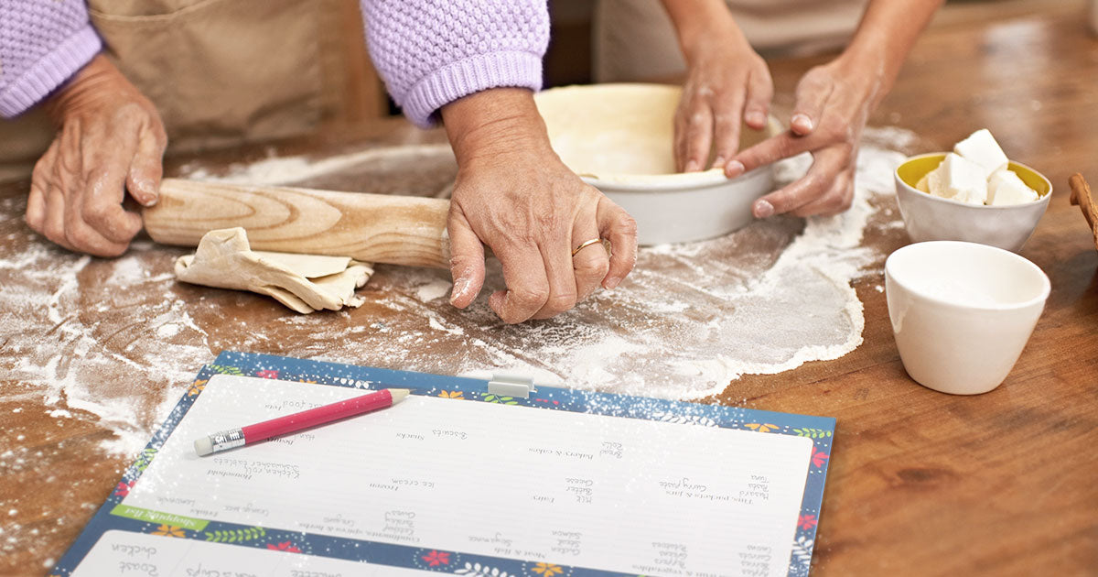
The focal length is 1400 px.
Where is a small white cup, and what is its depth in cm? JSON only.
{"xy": [962, 311], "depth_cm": 64.2}
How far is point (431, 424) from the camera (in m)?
0.661
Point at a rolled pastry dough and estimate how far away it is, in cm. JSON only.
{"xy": [274, 271], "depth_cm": 74.7}
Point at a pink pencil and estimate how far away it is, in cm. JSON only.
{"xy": [297, 419], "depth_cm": 65.5}
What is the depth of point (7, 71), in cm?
82.8
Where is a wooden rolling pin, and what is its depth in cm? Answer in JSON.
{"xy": [306, 220], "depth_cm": 78.4}
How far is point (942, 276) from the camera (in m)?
0.696
